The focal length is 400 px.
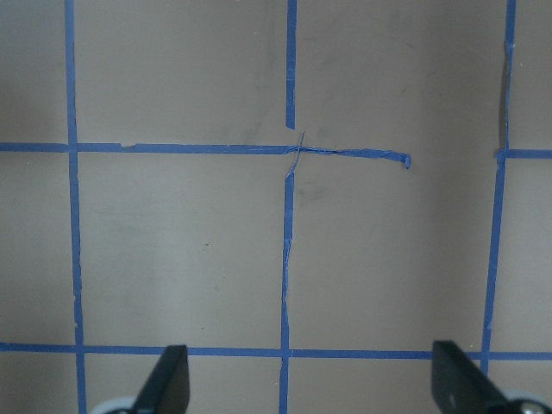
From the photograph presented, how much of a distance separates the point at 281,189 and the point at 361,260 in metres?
0.123

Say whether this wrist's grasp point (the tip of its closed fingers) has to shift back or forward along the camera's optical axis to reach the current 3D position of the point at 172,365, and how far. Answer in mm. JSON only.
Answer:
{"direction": "back", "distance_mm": 32}

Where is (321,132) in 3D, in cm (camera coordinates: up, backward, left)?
(8.4, -44.1, -4.9)

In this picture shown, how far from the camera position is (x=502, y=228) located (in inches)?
17.81

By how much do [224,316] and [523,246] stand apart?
1.153ft

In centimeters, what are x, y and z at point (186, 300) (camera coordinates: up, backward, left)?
(-10.7, -46.4, 10.5)

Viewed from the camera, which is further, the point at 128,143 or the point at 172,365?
the point at 128,143

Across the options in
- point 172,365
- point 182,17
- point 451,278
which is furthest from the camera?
point 451,278

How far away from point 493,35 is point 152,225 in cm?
42.7

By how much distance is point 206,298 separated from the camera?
0.464 metres

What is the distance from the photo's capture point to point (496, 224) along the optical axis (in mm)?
452

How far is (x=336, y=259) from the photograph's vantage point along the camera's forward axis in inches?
18.03

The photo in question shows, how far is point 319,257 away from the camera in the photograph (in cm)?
45.8

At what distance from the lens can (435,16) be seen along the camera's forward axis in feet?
1.398

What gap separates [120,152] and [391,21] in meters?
0.326

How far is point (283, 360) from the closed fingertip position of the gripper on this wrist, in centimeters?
33.5

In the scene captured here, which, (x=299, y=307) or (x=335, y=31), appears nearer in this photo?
(x=335, y=31)

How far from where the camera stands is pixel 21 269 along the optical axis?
460 mm

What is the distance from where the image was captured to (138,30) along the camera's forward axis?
42.9cm

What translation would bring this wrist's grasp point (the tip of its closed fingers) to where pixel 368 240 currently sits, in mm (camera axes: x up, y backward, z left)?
(22, -295, -92)

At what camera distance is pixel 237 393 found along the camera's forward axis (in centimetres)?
47.7

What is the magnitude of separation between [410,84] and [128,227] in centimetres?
35.0

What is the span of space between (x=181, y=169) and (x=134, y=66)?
0.121m

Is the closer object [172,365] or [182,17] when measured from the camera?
[172,365]

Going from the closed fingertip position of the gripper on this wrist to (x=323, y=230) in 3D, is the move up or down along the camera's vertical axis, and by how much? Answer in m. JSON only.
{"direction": "up", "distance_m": 0.032}

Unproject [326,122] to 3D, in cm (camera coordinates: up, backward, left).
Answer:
(9.5, -44.0, -5.4)

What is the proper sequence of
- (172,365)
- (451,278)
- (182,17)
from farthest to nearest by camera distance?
(451,278), (182,17), (172,365)
